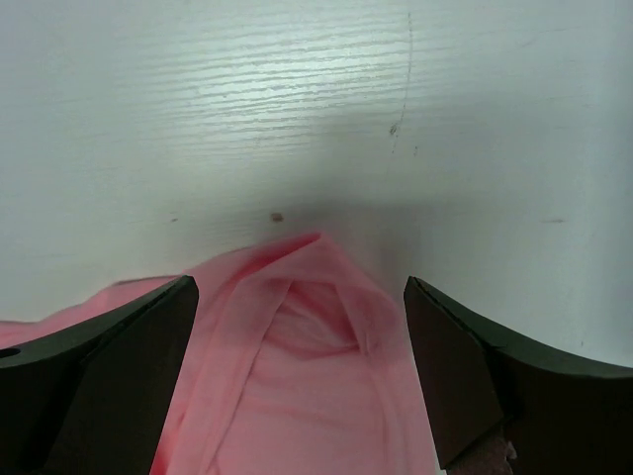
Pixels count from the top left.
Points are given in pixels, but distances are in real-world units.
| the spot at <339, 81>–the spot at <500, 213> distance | 10.5 cm |
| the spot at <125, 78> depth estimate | 18.5 cm |
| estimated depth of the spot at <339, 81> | 18.2 cm |
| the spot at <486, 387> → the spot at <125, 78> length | 19.8 cm |
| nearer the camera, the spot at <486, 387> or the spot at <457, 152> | the spot at <486, 387> |
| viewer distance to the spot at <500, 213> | 19.8 cm |
